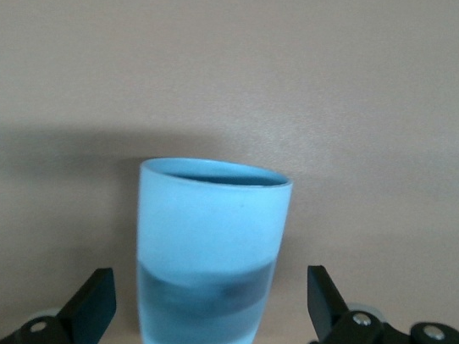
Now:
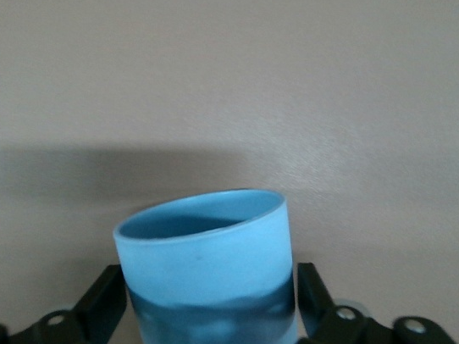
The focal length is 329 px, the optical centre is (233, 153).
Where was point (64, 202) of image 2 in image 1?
[60, 179]
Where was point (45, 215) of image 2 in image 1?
[40, 190]
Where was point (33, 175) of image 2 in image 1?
[29, 152]
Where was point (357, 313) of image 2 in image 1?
on the gripper
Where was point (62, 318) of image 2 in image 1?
on the gripper
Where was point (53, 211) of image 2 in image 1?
[49, 186]
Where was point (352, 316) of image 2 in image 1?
on the gripper
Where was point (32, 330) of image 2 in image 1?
on the gripper
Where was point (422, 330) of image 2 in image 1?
on the gripper
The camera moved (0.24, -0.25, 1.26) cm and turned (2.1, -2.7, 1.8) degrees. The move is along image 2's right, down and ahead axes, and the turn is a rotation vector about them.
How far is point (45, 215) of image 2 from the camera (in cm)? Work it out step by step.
Match in image 1: (40, 190)
Lens distortion: small
With the camera's turn undone = (40, 190) rotated by (-2.1, 2.7, -1.8) degrees = (61, 207)
Shift in x = 61 - 45 = 16 px
Pixels from centre = 61 - 233 = -172 px
Depth = (focal length * move right - pixels from centre * move ahead) / shift = (329 * 0.24 - (-172) * 1.26) / 16 = (78.96 - (-216.72)) / 16 = 295.68 / 16 = 18.5 cm
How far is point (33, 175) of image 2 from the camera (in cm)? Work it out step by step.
Match in image 1: (29, 152)
Lens distortion: small
With the camera's turn undone = (29, 152) rotated by (-2.1, 2.7, -1.8) degrees = (50, 170)
Shift in x = 50 - 33 = 17 px
Pixels from centre = 50 - 233 = -183 px
Depth = (focal length * move right - pixels from centre * move ahead) / shift = (329 * 0.24 - (-183) * 1.26) / 17 = (78.96 - (-230.58)) / 17 = 309.54 / 17 = 18.2 cm
